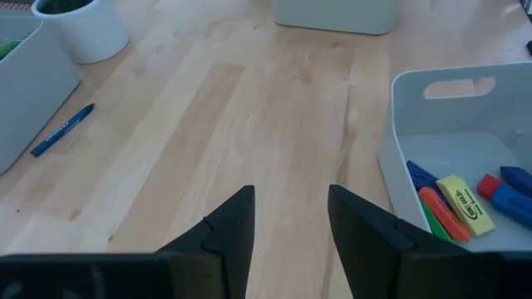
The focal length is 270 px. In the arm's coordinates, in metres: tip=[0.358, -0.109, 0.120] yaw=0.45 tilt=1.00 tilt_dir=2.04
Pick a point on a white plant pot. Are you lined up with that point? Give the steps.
White plant pot: at (91, 28)
Spot straight below the gripper: (287, 273)
Error right in the picture ≈ -0.255 m
Error up in the picture ≈ 0.302 m
Picture right, in the arm's axes = (cos(yaw), sin(yaw)) = (cos(0.45), sin(0.45)) = (0.900, 0.435)
Picture up, in the arm's axes = (-sin(yaw), cos(yaw)) = (-0.435, 0.900)
Move = error right × picture right + error up × picture up = -0.255 × (0.900, 0.435) + 0.302 × (-0.435, 0.900) = (-0.361, 0.161) m
New position = tip + move = (0.358, -0.109) + (-0.361, 0.161) = (-0.003, 0.052) m
Distance to move = √((-0.361)² + 0.161²) = 0.395 m
Lined up (within 0.02 m)? 0.395 ≥ 0.02, so no
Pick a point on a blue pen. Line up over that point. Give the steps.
Blue pen: at (69, 124)
Spot straight below the gripper: (287, 273)
Error right in the picture ≈ -0.255 m
Error up in the picture ≈ 0.168 m
Picture right, in the arm's axes = (cos(yaw), sin(yaw)) = (cos(0.45), sin(0.45)) = (0.900, 0.435)
Picture up, in the arm's axes = (-sin(yaw), cos(yaw)) = (-0.435, 0.900)
Move = error right × picture right + error up × picture up = -0.255 × (0.900, 0.435) + 0.168 × (-0.435, 0.900) = (-0.303, 0.040) m
New position = tip + move = (0.358, -0.109) + (-0.303, 0.040) = (0.055, -0.069) m
Distance to move = √((-0.303)² + 0.040²) = 0.306 m
Lined up before the move (within 0.02 m)? 0.306 ≥ 0.02, so no
